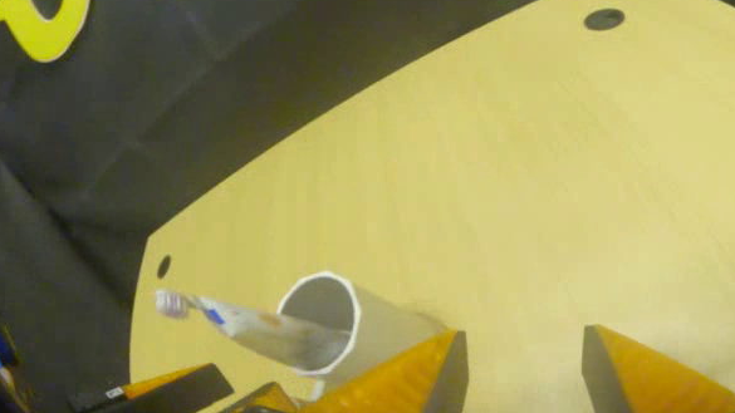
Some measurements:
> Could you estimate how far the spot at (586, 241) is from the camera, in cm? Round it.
27
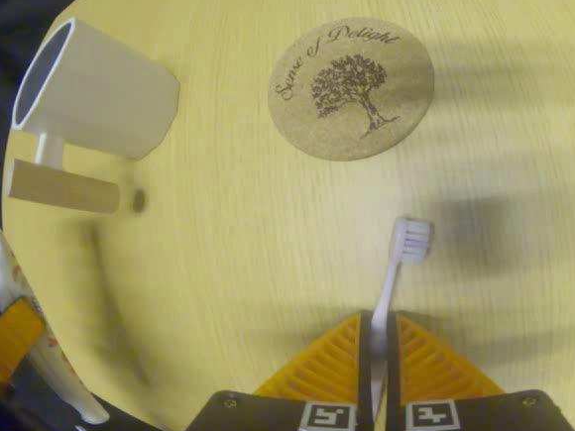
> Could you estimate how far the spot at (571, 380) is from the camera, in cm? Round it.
10
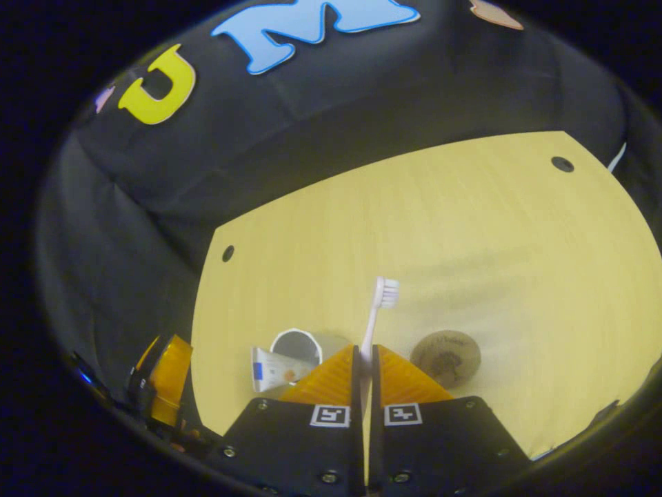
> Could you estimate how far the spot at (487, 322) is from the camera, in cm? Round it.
21
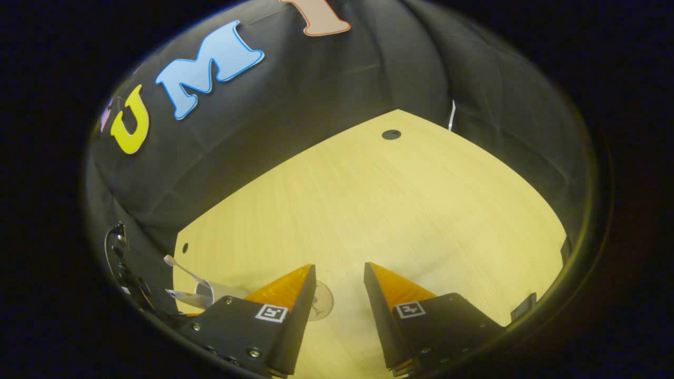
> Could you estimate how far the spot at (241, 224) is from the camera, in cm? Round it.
41
